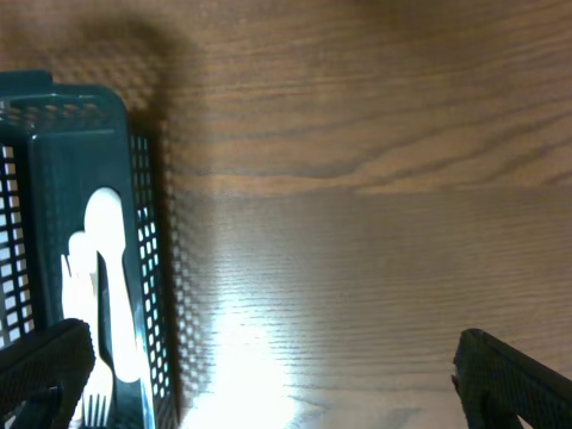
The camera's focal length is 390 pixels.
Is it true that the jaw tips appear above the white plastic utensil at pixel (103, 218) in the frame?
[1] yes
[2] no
[2]
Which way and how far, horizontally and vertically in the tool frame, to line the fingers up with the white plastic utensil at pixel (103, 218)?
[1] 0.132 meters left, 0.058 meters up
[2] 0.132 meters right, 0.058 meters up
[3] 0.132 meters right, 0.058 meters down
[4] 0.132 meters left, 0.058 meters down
[4]
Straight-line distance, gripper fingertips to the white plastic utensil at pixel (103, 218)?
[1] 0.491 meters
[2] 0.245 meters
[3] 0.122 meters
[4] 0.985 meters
[2]
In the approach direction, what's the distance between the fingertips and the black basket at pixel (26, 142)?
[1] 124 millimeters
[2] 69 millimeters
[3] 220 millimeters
[3]
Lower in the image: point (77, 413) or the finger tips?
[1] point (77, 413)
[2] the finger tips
[1]
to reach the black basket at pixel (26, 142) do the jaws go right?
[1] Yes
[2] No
[2]
